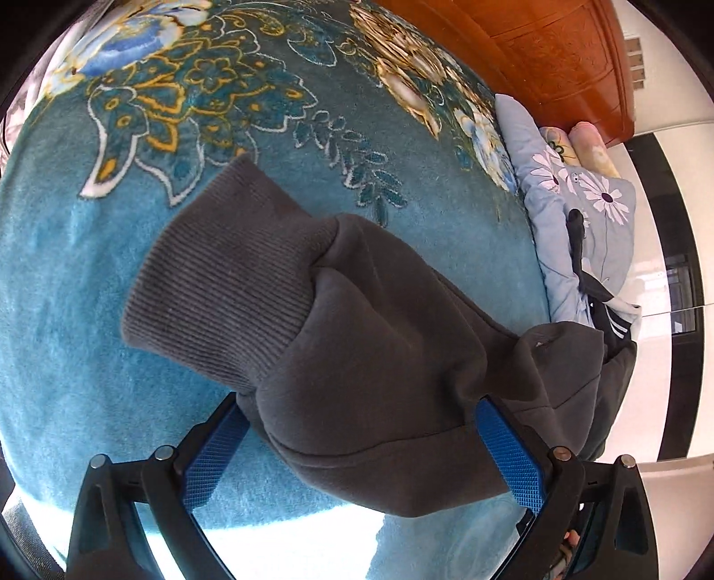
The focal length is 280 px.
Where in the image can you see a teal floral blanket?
[67,268]

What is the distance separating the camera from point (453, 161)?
270 mm

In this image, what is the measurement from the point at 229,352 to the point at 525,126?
0.63m

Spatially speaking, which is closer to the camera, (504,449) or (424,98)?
(504,449)

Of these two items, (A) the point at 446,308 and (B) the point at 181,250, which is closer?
(B) the point at 181,250

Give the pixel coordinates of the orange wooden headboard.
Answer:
[558, 58]

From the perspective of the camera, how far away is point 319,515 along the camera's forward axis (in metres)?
0.12

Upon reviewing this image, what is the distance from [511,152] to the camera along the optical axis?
1.380ft

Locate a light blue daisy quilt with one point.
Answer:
[622,236]

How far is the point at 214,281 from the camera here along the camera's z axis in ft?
0.26

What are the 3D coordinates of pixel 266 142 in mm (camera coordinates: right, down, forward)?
(-54, -97, 126)

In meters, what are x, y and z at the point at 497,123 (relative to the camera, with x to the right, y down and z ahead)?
(0.300, -0.420, 0.441)

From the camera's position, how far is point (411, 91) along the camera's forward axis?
9.89 inches

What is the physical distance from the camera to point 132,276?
3.22 inches

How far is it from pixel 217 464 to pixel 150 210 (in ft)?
0.35

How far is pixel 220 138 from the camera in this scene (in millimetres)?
108

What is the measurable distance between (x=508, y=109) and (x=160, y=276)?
65.3cm

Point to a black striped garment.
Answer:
(612, 321)

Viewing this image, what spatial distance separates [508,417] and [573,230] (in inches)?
20.36

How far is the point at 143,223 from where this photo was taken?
0.09 metres

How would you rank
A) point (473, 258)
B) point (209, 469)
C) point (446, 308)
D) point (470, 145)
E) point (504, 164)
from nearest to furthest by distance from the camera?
point (209, 469)
point (446, 308)
point (473, 258)
point (470, 145)
point (504, 164)
